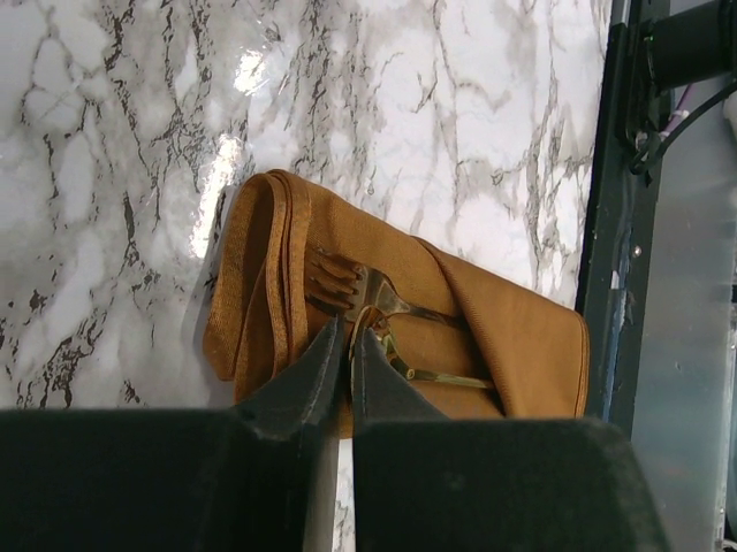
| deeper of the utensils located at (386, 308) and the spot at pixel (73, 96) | The utensils located at (386, 308). |
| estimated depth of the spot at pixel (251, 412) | 8 centimetres. |
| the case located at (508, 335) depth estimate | 24 centimetres. |
